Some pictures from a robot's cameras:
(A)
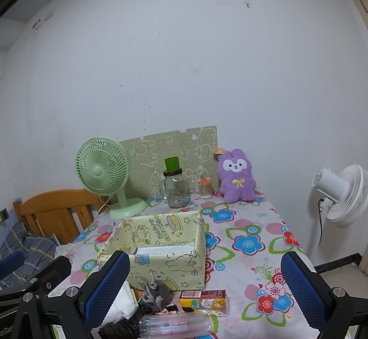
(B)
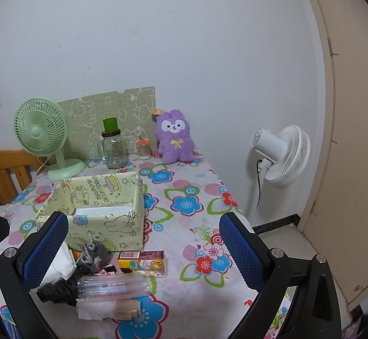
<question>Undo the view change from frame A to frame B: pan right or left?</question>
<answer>left</answer>
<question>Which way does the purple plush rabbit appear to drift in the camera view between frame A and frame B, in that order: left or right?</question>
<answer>left</answer>
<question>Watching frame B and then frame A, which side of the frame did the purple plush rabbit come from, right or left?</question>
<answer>left</answer>
